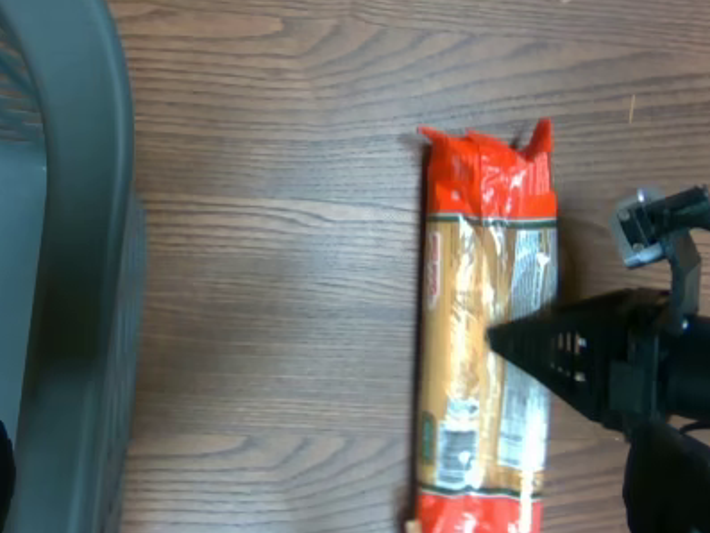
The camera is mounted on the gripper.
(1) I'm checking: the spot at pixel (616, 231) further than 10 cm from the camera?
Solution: yep
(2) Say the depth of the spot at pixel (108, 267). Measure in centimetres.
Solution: Maybe 12.7 cm.
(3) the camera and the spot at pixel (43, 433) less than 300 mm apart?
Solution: yep
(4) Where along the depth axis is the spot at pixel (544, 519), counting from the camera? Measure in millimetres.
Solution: That's 434 mm.
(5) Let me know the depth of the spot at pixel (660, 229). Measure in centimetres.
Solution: It's about 31.5 cm away.
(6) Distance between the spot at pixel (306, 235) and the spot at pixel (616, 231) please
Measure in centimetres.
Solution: Roughly 18.8 cm in a straight line.
